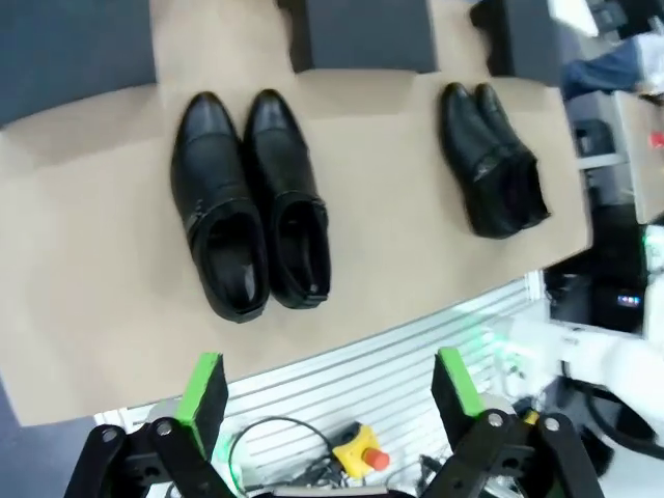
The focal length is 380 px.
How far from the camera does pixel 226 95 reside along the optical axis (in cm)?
44.7

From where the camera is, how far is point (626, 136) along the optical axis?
1.193 m

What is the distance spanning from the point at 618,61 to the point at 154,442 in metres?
2.204

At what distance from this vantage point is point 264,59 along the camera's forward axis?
46.7 cm

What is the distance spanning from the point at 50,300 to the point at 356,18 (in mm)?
531

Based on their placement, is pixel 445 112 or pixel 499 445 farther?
pixel 445 112

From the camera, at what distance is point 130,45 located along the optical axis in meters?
0.330

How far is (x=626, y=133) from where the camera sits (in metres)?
1.193

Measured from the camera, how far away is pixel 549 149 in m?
0.729

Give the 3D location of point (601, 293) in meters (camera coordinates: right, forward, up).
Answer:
(1.658, 1.890, -0.235)

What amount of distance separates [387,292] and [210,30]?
1.480 feet

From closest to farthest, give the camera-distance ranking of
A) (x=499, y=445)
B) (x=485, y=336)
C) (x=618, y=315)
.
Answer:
(x=499, y=445)
(x=485, y=336)
(x=618, y=315)

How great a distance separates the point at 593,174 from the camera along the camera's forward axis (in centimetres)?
209.9

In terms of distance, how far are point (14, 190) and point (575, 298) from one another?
248.3 centimetres

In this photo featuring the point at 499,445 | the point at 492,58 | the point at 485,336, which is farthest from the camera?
the point at 485,336

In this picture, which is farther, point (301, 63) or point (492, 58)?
point (492, 58)

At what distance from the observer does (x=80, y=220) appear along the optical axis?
375 mm

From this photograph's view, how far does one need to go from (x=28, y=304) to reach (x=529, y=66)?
920mm

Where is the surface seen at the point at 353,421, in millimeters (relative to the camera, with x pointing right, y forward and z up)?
(42, 677, -321)

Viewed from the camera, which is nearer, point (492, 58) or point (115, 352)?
point (115, 352)

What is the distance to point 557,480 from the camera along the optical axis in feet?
0.231

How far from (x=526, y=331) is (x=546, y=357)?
0.088 metres

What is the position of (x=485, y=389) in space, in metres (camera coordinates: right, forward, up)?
(0.366, 0.808, -0.321)
